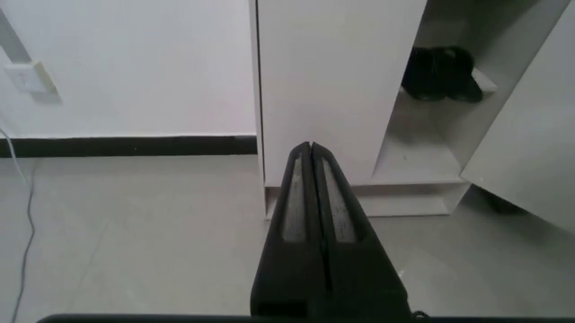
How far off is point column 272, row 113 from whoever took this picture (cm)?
About 48.4 centimetres.
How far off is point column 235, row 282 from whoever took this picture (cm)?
About 61.5 centimetres.
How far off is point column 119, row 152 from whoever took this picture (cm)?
About 84.1 centimetres.
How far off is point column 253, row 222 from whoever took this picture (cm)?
About 71.4 centimetres.
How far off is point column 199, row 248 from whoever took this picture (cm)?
About 66.5 centimetres.
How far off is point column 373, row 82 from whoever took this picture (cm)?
About 46.5 centimetres.
